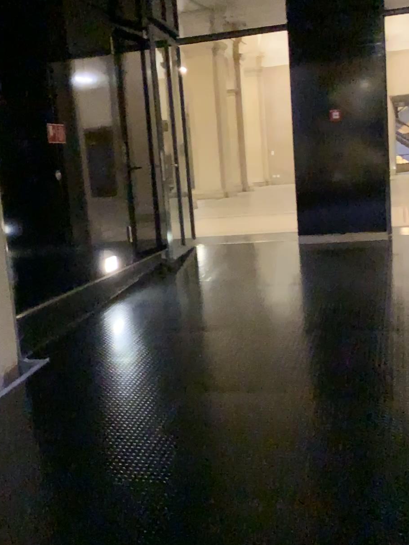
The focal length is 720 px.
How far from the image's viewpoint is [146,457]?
3437 millimetres

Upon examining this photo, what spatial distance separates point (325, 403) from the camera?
3.78m

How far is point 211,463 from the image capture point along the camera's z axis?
3.32 metres

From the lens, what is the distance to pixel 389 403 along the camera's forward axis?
3698 mm

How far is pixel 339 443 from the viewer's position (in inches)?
133
